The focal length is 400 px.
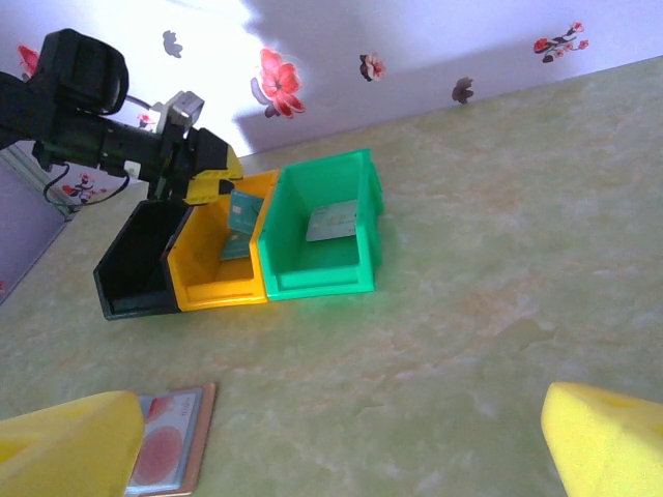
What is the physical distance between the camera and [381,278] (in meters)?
0.45

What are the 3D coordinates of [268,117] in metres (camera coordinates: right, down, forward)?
(-0.115, -0.231, 0.707)

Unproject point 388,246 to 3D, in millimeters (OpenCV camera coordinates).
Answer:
(65, -3, 481)

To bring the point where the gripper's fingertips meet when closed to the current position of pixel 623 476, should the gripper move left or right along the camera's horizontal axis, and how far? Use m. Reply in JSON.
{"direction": "right", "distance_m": 0.048}

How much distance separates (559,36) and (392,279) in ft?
1.40

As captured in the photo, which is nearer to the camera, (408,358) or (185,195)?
(408,358)

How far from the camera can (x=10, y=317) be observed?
66.0 centimetres

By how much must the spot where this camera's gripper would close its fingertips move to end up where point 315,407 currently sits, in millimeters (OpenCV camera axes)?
(-19, 110, 280)

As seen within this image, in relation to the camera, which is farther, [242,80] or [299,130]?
[299,130]

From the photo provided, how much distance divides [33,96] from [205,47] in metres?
0.35

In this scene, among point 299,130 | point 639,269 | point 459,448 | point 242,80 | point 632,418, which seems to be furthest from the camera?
point 299,130

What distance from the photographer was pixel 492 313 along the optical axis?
37.8 centimetres

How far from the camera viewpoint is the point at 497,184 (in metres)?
0.49

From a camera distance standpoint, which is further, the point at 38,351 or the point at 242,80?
the point at 242,80

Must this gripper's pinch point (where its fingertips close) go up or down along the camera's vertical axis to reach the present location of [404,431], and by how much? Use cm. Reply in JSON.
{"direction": "down", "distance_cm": 11.4}

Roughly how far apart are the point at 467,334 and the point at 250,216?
292 millimetres

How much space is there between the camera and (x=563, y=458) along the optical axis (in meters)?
0.09

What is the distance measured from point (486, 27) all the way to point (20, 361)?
81.3cm

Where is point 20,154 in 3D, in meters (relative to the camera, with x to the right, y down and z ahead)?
(-0.660, -0.199, 0.838)

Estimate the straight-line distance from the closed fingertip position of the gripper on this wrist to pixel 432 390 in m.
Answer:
0.28

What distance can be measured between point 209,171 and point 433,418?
1.107 ft

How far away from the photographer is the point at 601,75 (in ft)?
1.88

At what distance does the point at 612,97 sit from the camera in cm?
53.0

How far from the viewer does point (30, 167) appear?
2.810 ft

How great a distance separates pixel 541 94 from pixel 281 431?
1.876ft

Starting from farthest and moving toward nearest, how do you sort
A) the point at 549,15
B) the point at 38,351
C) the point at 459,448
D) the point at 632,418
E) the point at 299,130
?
the point at 299,130, the point at 38,351, the point at 549,15, the point at 459,448, the point at 632,418

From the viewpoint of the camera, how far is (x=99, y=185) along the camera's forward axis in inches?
34.81
